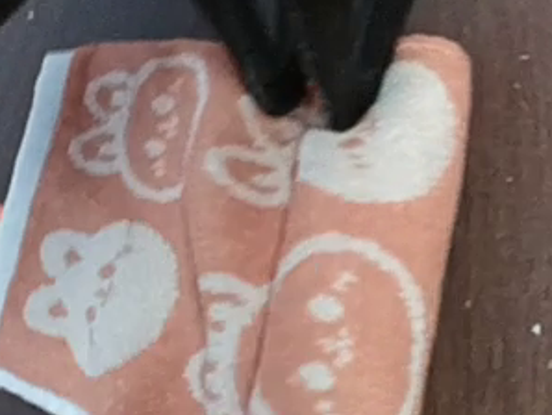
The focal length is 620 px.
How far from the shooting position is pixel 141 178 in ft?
0.658

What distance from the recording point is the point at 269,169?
6.85 inches

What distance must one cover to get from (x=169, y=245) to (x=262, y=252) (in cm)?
3.4

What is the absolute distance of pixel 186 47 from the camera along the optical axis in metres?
0.206

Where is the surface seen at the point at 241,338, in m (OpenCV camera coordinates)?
(-0.009, 0.033, 0.156)

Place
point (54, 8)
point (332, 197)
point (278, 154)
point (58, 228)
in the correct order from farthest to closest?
point (54, 8), point (58, 228), point (278, 154), point (332, 197)

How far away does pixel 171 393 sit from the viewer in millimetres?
164

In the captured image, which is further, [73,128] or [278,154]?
[73,128]

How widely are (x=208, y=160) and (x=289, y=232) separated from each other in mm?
43

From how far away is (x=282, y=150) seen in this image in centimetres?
17.6

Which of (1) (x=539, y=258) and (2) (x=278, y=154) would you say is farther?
(2) (x=278, y=154)

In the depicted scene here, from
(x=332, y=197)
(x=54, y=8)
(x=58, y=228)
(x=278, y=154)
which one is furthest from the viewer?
(x=54, y=8)

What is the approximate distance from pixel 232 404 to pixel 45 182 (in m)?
0.116

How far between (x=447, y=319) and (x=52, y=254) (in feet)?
0.438

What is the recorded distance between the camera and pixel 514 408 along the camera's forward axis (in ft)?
0.457

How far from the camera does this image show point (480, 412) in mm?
143

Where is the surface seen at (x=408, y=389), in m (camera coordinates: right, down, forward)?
(0.028, 0.039, 0.128)

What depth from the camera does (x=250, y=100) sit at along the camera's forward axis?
183 millimetres

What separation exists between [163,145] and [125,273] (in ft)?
0.140

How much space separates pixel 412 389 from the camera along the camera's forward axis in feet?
0.422

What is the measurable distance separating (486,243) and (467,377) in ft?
0.119

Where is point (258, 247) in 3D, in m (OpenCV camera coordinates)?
(-0.005, 0.010, 0.164)

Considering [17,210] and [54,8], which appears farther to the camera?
[54,8]
